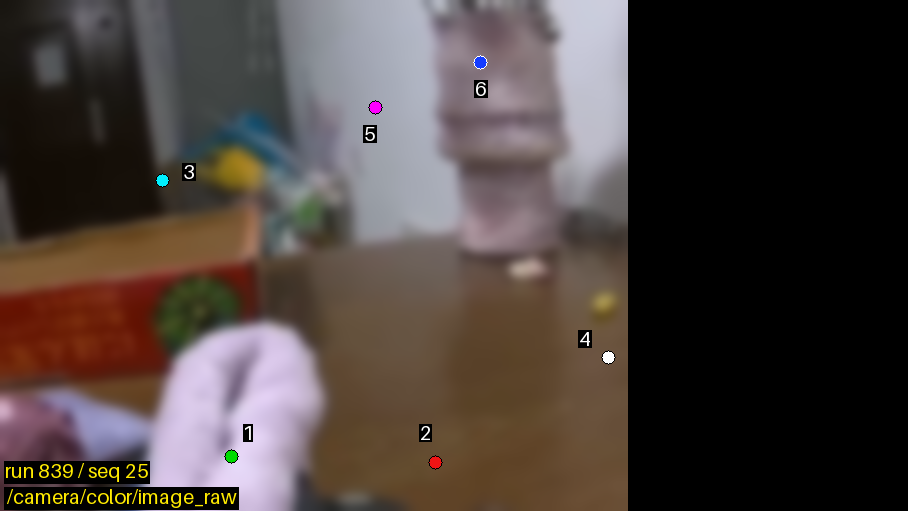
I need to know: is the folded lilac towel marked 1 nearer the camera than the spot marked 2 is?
Yes.
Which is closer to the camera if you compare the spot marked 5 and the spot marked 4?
The spot marked 4.
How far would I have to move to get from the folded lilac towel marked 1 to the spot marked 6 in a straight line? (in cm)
Around 55.0 centimetres.
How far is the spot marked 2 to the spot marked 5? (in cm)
Around 157.3 centimetres.
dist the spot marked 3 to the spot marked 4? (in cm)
Around 453.9 centimetres.
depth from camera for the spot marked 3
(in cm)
Around 468.5 centimetres.
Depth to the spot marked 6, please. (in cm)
Around 58.4 centimetres.
